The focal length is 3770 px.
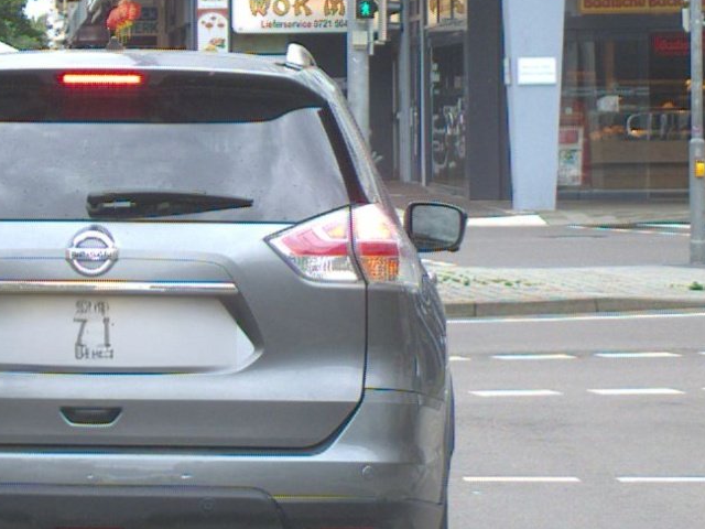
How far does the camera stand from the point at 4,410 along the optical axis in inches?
359

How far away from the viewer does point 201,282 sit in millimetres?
9098

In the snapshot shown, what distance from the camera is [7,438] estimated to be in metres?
9.12

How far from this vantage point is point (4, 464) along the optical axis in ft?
29.9

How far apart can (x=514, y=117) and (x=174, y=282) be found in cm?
4470

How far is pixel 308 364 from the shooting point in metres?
9.17

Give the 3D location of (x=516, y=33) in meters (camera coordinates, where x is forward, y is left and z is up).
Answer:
(53.64, -2.31, 3.24)

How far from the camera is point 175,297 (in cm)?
911

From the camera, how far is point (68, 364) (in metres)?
9.14

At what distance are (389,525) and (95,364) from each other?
81 cm

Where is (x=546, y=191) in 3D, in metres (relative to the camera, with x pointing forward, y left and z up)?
(49.58, -2.53, 0.95)

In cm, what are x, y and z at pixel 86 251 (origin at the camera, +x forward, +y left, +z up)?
(918, 65, 3)

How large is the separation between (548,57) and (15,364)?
40500 mm

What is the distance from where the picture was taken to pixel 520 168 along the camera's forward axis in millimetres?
53636

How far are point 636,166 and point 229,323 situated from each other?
48803mm

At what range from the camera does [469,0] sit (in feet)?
190
